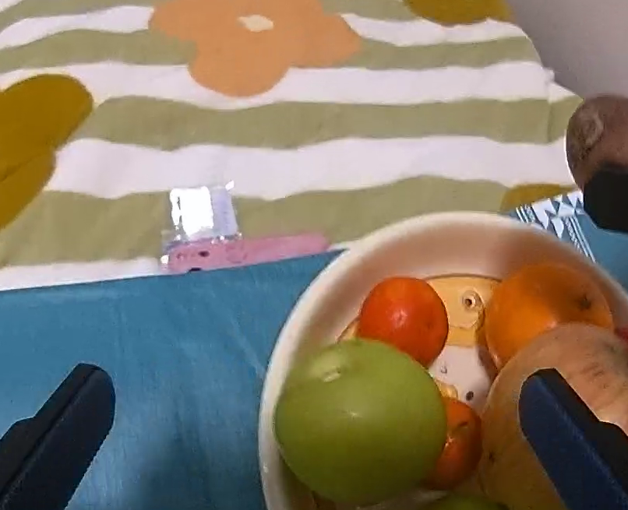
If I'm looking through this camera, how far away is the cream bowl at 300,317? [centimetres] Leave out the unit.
17.2

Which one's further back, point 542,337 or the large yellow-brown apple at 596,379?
point 542,337

